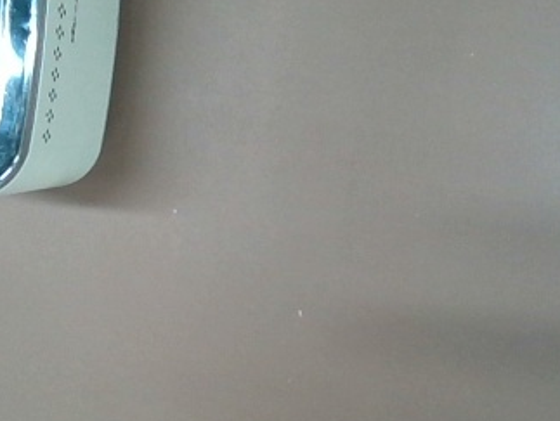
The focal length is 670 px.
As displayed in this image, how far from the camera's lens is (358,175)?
0.573 meters

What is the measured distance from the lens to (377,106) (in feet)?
1.864

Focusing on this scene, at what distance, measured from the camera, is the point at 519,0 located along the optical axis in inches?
21.99

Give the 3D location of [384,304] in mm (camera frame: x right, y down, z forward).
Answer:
(89, 82, 582)

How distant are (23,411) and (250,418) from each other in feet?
0.695

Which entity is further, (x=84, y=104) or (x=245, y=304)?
(x=245, y=304)

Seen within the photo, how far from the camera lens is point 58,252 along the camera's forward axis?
589mm

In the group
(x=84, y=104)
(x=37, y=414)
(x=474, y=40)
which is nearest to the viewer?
(x=84, y=104)

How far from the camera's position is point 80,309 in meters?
0.592

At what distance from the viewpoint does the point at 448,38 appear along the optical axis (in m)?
0.563

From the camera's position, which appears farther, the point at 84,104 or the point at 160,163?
the point at 160,163

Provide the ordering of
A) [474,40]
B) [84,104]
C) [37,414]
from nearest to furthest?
[84,104], [474,40], [37,414]

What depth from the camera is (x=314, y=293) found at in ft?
1.914

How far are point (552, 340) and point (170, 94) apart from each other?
38.8 centimetres

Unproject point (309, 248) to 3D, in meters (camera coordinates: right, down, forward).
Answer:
(0.025, 0.034, 0.580)

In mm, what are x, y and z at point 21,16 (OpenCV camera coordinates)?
(-151, -113, 393)

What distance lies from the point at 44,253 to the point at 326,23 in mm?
314

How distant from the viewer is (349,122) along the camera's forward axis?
570 mm

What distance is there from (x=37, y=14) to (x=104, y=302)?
0.277 m

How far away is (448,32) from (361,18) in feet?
0.233

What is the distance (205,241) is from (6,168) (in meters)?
0.211

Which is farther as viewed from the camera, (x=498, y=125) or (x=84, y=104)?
(x=498, y=125)

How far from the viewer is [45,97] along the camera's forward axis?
419 mm
